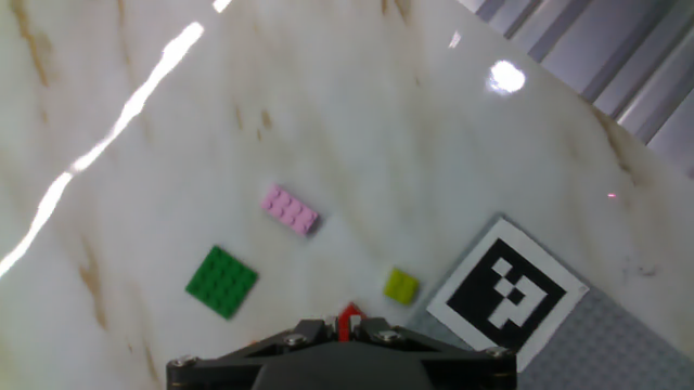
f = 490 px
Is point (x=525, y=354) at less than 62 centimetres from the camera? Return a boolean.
true
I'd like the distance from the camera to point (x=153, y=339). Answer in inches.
11.8 inches
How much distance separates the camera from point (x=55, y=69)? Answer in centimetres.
30.5 centimetres
